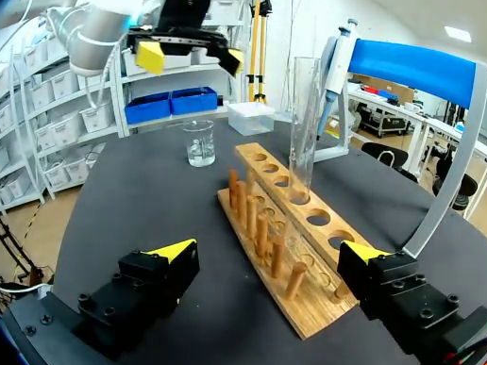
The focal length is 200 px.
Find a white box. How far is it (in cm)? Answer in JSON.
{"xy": [250, 117], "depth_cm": 52.5}
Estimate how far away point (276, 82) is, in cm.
242.6
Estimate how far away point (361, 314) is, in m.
0.15
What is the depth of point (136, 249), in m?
0.21
